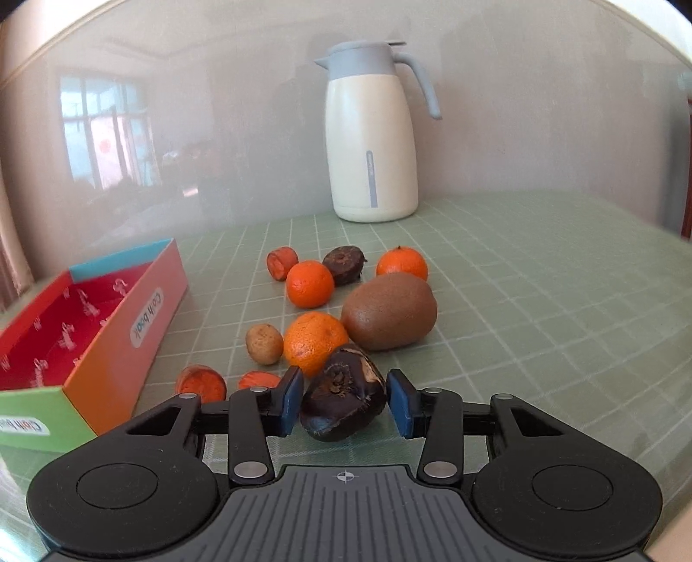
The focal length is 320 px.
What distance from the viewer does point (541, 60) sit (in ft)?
1.363

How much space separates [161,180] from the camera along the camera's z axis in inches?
18.65

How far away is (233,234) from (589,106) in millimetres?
775

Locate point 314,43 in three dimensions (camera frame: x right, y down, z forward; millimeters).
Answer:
(-51, -415, 398)

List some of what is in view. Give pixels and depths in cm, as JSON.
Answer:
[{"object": "dark fruit", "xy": [344, 400], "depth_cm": 12.3}, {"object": "jug", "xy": [372, 138], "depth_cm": 37.6}, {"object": "box", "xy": [108, 329], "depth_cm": 15.9}, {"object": "kiwi", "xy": [389, 311], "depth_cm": 18.5}, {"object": "orange", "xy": [314, 342], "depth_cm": 17.2}, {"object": "table", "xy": [541, 303], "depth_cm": 22.5}]

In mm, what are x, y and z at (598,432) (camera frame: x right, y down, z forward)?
(128, 67, 117)

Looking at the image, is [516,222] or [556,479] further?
[516,222]

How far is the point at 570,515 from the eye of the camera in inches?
1.51

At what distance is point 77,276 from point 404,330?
376 mm

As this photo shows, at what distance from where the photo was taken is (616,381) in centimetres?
14.0

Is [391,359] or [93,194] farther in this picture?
[93,194]

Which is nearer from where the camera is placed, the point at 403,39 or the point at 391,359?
the point at 391,359

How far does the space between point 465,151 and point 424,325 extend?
1.471 feet

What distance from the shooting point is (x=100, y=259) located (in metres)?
0.293

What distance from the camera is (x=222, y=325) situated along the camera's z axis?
0.252 meters

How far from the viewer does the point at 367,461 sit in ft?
0.440

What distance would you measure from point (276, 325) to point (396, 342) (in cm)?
10.0

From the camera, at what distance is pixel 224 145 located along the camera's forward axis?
1.527 feet
